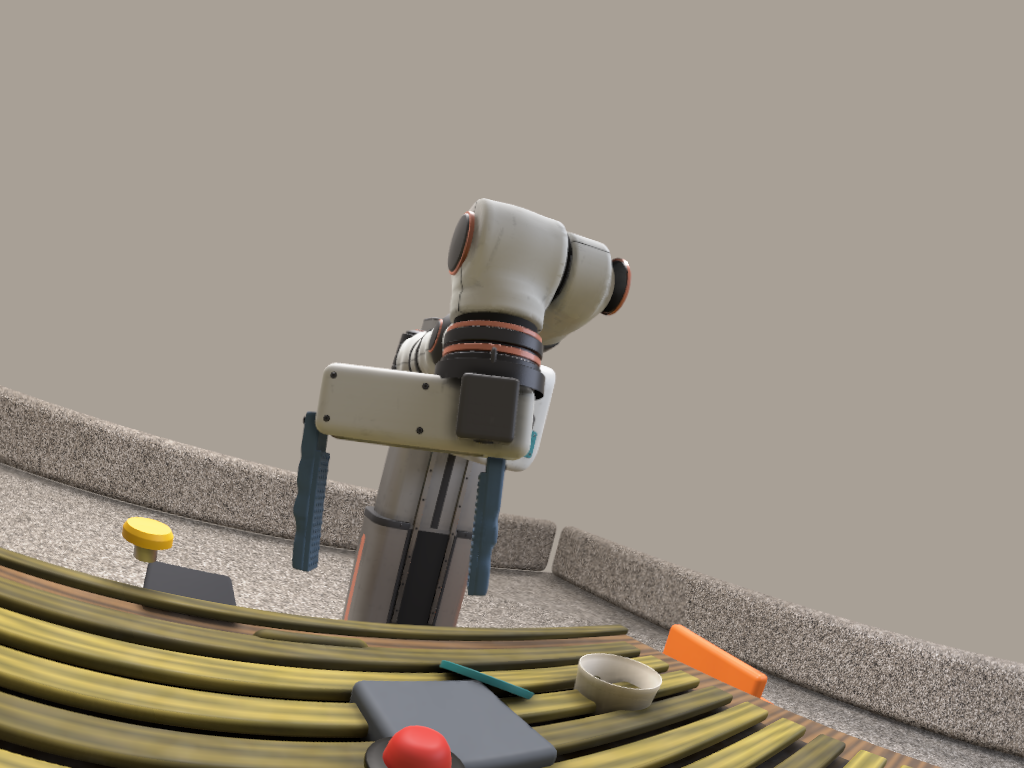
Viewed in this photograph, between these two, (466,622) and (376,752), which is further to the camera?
(466,622)

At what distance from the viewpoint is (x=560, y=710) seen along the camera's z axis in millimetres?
466

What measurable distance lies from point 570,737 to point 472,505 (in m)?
0.68

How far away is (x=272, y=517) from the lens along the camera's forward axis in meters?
3.27

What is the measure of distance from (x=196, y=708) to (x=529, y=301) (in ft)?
1.26

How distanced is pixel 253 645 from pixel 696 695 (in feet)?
1.72

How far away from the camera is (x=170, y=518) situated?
2.83 m

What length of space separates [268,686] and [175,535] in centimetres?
294.5

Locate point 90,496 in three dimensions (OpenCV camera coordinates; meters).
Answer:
(-2.725, 0.727, 2.523)

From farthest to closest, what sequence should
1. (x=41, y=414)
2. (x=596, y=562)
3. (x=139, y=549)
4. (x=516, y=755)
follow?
(x=596, y=562)
(x=41, y=414)
(x=139, y=549)
(x=516, y=755)

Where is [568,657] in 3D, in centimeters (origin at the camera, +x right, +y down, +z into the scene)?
(7.6, 36.6, 62.6)

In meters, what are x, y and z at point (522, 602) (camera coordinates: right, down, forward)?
(0.075, 1.570, 3.505)

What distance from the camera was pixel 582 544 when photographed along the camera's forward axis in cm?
437.2

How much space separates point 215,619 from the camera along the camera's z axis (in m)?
0.45

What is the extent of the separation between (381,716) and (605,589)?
4.02m

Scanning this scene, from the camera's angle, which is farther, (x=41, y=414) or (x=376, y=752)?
(x=41, y=414)

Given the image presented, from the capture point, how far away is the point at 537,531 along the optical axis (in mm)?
4535

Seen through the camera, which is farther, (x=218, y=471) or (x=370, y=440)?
(x=218, y=471)

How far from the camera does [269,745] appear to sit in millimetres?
279

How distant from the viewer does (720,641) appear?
3025 mm

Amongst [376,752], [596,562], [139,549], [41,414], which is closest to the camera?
[376,752]

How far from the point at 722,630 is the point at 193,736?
11.621ft

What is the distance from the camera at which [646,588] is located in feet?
12.07
